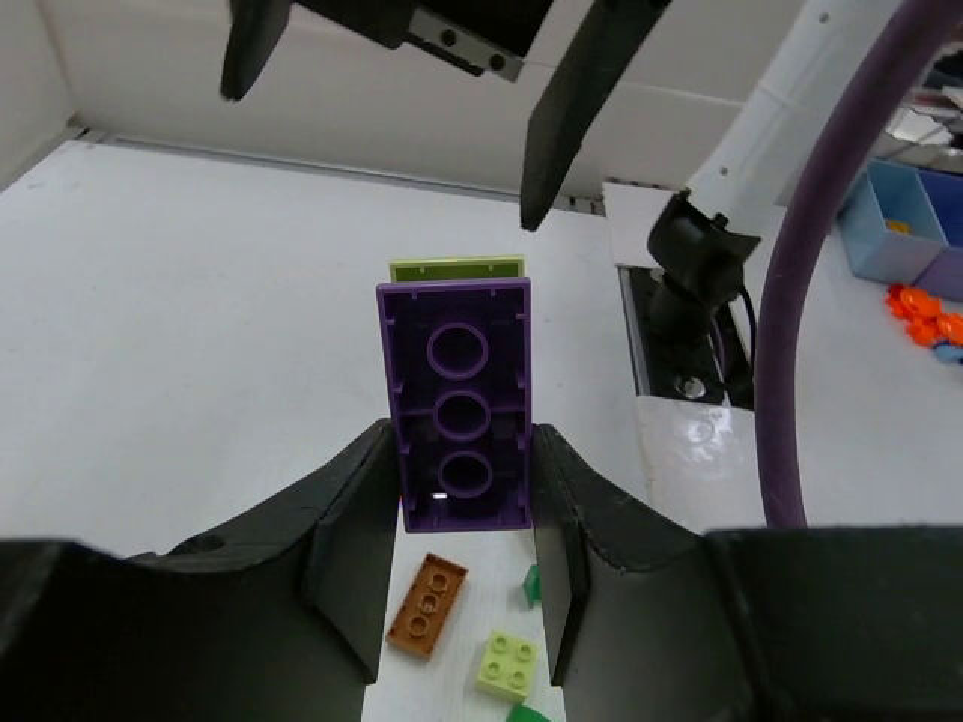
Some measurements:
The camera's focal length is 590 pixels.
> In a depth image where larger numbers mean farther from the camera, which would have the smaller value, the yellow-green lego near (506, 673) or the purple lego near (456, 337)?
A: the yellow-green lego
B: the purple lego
B: the purple lego
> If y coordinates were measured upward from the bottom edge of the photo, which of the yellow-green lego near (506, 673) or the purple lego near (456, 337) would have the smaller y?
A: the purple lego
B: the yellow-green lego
B: the yellow-green lego
